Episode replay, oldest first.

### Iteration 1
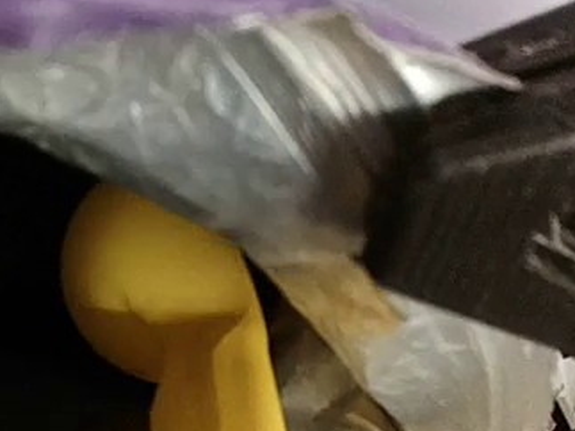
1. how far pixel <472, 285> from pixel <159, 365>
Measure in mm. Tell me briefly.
The distance from pixel <472, 285> to pixel <159, 365> is 75 mm.
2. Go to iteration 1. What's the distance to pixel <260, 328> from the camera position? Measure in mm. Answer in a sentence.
Relative to the camera, pixel <260, 328> sits at a depth of 116 mm.
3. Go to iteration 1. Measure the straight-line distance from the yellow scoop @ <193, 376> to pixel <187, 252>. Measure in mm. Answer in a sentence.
The distance of the yellow scoop @ <193, 376> from pixel <187, 252> is about 24 mm.

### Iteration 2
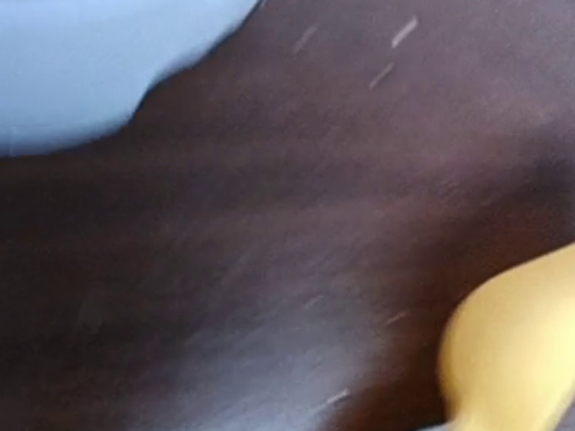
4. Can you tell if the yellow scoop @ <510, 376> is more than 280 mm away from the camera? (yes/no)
No
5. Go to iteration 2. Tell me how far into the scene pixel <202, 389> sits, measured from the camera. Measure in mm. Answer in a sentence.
Relative to the camera, pixel <202, 389> sits at a depth of 169 mm.

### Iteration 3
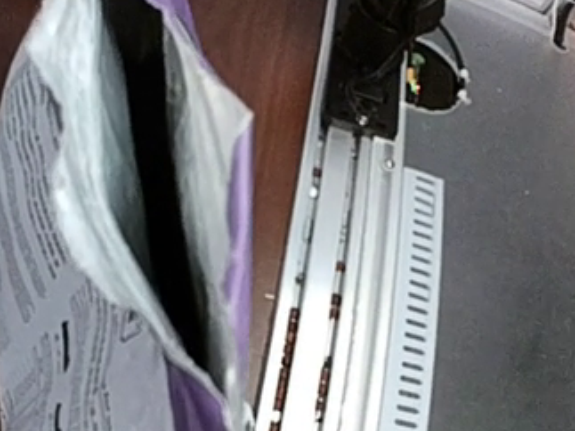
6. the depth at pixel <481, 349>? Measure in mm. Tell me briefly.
The camera sees pixel <481, 349> at a depth of 455 mm.

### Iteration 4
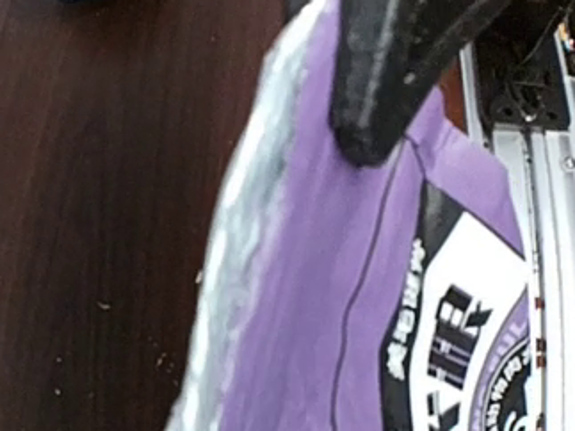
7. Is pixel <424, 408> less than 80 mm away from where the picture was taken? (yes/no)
No
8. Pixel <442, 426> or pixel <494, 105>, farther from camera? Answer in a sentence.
Between pixel <442, 426> and pixel <494, 105>, the one lying at greater depth is pixel <494, 105>.
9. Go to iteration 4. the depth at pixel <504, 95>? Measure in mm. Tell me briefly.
The distance between the lens and pixel <504, 95> is 420 mm.
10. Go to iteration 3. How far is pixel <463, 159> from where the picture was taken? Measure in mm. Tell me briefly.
The picture puts pixel <463, 159> at a depth of 542 mm.

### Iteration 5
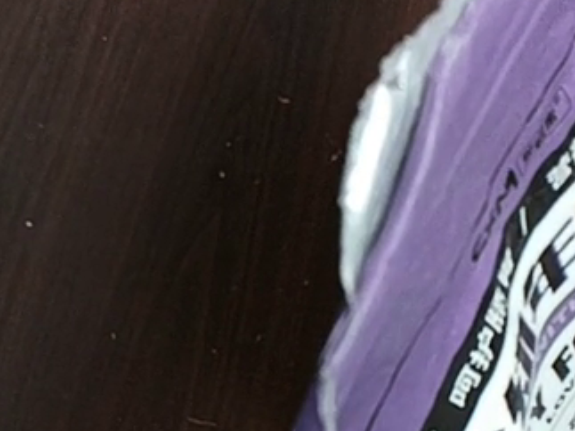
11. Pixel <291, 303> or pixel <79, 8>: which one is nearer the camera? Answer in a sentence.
The nearer to the camera, of pixel <291, 303> and pixel <79, 8>, is pixel <291, 303>.
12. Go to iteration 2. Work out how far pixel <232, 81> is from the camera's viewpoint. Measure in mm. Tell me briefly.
By my estimate, pixel <232, 81> is 183 mm from the camera.
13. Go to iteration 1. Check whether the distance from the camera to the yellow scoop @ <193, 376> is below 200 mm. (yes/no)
Yes
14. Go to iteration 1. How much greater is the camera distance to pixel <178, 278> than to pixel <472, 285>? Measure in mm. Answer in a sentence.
Along the viewing axis, pixel <178, 278> lies beyond pixel <472, 285> by 56 mm.
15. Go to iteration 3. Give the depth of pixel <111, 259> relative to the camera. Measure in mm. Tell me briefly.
In camera coordinates, pixel <111, 259> has a depth of 87 mm.
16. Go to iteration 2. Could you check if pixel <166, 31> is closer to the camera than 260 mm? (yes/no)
Yes
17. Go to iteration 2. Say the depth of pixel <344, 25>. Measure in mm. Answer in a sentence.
From where the picture was taken, pixel <344, 25> is about 201 mm away.
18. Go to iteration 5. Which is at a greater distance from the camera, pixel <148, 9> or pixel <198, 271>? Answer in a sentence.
Between pixel <148, 9> and pixel <198, 271>, the object deeper in the scene is pixel <148, 9>.
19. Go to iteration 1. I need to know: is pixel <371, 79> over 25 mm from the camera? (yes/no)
Yes
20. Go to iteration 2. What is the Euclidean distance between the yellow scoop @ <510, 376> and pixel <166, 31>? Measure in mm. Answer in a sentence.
Measured point to point, the yellow scoop @ <510, 376> and pixel <166, 31> are 134 mm apart.
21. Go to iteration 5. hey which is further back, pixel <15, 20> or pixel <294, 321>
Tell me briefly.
For pixel <15, 20> versus pixel <294, 321>, the deeper object is pixel <15, 20>.
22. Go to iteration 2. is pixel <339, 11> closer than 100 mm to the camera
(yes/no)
No
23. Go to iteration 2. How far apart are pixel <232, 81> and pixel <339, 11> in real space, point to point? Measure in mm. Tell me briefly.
Going straight from pixel <232, 81> to pixel <339, 11> covers 49 mm.
